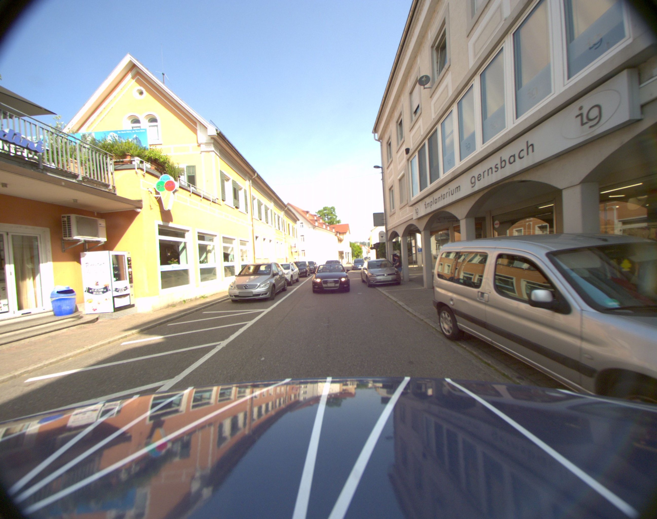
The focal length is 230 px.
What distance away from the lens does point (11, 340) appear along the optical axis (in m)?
4.91

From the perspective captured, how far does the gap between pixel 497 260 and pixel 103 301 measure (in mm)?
9668

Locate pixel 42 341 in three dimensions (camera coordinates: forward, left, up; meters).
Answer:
(5.21, 6.48, -1.79)

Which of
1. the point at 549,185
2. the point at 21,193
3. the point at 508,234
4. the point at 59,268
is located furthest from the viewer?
the point at 508,234

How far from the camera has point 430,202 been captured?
8957 millimetres

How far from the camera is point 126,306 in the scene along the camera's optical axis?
23.8 feet

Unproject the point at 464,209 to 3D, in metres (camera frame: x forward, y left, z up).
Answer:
(6.96, -4.08, 1.57)

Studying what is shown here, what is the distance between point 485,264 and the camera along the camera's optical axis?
3197 millimetres

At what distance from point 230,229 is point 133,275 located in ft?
22.4

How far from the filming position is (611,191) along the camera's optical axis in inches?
238

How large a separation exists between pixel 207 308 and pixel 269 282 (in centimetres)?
249

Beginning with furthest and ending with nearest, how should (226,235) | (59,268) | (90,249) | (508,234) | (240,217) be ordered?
(240,217)
(226,235)
(508,234)
(90,249)
(59,268)

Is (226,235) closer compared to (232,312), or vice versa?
(232,312)

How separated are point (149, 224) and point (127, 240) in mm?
804

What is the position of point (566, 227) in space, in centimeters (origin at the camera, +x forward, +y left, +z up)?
(396, -406, 59)

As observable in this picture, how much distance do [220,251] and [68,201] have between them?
687 cm

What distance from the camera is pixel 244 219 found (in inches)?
639

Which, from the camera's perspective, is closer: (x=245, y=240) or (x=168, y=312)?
(x=168, y=312)

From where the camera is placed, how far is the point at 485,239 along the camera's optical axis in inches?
477

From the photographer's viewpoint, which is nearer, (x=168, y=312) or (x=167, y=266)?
(x=168, y=312)

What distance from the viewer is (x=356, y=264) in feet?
103

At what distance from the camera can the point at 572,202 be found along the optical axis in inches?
153

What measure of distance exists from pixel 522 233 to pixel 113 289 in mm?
15360
